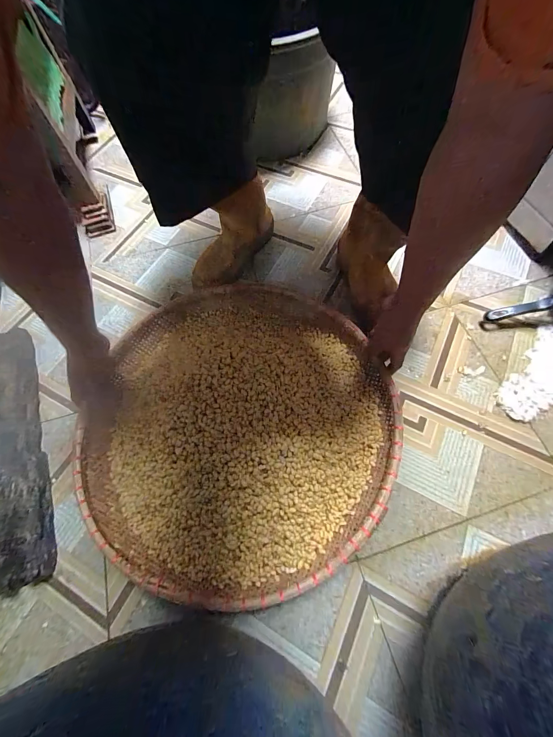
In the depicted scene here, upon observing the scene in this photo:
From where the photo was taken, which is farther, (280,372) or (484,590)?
(280,372)

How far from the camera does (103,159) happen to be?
92.6cm

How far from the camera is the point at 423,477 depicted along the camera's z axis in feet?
1.721

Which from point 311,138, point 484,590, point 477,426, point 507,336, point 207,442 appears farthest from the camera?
point 311,138

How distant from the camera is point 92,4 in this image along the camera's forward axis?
0.333 m

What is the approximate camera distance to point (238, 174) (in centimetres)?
48.9

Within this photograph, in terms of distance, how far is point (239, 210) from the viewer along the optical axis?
663mm

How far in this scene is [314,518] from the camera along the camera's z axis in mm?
449

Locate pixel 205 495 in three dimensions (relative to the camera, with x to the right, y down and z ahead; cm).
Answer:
(-10.4, 18.4, 42.1)

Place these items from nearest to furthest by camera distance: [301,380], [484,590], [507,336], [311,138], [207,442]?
[484,590] < [207,442] < [301,380] < [507,336] < [311,138]

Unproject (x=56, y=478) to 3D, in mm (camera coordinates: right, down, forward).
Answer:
(-402, 201, 530)

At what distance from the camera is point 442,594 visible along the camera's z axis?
446mm

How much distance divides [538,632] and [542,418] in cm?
47.2

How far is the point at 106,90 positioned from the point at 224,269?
0.341 metres

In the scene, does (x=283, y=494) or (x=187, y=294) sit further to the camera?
(x=187, y=294)

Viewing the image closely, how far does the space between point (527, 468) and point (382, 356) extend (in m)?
0.326

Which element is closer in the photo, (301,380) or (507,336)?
(301,380)

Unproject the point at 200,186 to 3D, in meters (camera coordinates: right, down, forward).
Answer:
(-0.127, -0.303, 0.484)

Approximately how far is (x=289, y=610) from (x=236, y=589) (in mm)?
98

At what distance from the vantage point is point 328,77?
2.602 ft

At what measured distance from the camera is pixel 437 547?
477 mm

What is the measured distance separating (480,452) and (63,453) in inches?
30.74

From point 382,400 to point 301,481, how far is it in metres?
0.223
